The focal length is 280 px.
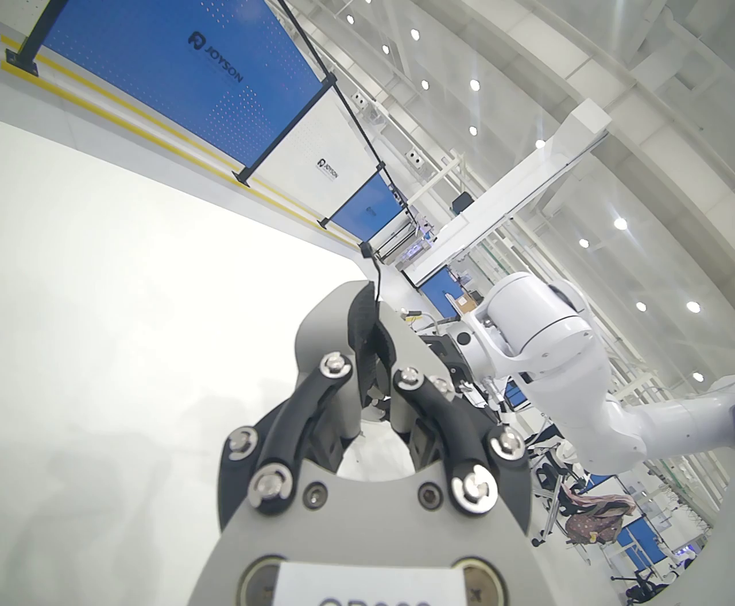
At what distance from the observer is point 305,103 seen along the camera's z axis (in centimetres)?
214.4

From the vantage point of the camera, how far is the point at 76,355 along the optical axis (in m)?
0.17

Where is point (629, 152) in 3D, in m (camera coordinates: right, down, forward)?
(3.787, -2.233, 3.740)

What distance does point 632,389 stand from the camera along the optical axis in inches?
200.78

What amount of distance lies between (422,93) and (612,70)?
137.43 inches

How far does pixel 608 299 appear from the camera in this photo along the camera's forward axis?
5.30 m

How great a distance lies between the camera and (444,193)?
233.07 inches

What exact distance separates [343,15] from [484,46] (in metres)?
3.15

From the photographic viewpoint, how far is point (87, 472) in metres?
0.14

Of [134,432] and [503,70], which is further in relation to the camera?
[503,70]

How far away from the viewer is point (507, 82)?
4.40 metres

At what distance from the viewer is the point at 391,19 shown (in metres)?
4.86

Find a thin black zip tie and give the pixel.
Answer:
(367, 250)

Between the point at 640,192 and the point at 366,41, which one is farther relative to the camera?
the point at 366,41

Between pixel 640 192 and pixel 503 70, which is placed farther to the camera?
pixel 503 70

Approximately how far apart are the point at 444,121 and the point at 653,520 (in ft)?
27.13

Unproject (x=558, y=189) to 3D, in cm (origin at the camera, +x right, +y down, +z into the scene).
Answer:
(348.3, -214.4, 500.7)

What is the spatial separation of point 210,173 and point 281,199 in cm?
85.9
